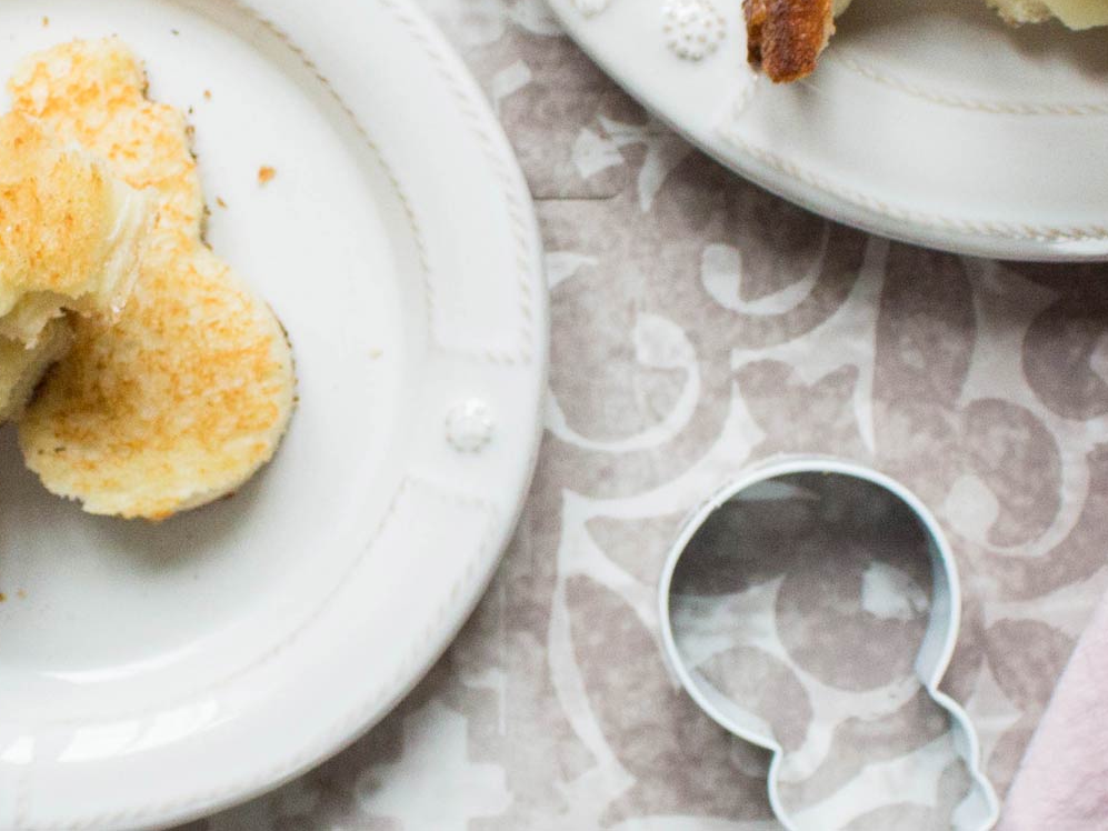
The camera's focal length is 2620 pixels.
Could you tell me how long the toasted bread slice at <170, 330> is in the real world in centimetres?
around 8.4 cm
What's the distance to the toasted bread slice at <170, 330> from the camera position in centimetres?
around 46.2 cm
Say the depth of the white dinner plate at <42, 573>. (Unit: centimetres)
around 48.1 cm
